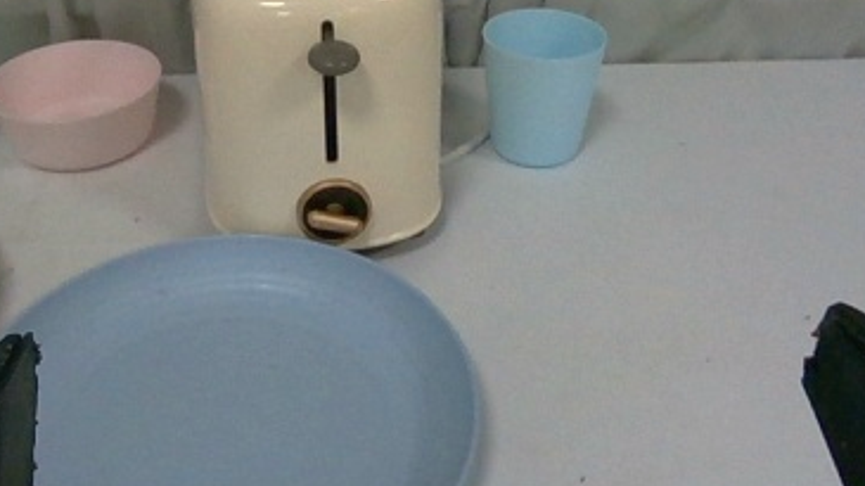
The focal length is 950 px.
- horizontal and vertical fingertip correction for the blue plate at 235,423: left: 1.7 in, then down: 10.2 in
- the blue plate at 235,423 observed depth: 16.7 in
